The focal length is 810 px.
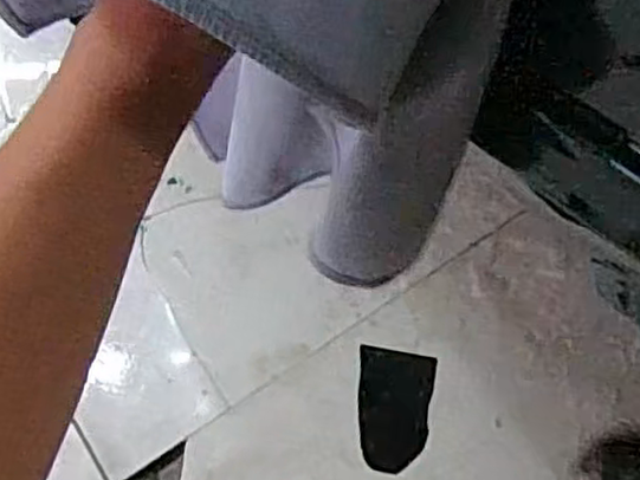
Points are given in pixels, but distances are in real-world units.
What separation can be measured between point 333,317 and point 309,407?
0.285ft

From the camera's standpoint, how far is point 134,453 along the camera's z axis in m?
0.688

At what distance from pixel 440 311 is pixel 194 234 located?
0.250m

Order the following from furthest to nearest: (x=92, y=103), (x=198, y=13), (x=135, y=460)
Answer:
(x=135, y=460) > (x=92, y=103) > (x=198, y=13)

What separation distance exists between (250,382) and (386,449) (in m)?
0.132

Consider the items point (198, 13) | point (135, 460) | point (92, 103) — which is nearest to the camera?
point (198, 13)

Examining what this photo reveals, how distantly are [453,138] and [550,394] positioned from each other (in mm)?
498

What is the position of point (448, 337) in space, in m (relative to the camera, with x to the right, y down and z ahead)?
(0.115, 0.087, 0.745)

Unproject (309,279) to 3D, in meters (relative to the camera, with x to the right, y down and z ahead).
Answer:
(-0.010, 0.037, 0.767)

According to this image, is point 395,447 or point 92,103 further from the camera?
point 395,447

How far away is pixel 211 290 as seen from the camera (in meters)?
0.774

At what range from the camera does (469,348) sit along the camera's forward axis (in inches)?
29.10

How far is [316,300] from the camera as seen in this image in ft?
2.493

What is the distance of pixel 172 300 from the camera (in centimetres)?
77.0

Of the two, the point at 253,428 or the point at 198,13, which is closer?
the point at 198,13

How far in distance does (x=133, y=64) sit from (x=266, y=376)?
0.564 meters

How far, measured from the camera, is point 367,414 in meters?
0.709

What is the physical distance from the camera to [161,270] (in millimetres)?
789

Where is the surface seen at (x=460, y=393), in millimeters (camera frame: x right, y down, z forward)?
(121, 132, 717)

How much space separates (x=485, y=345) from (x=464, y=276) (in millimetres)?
71

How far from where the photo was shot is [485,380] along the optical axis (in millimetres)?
723

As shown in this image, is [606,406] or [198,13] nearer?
[198,13]

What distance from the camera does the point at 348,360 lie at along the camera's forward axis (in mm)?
734
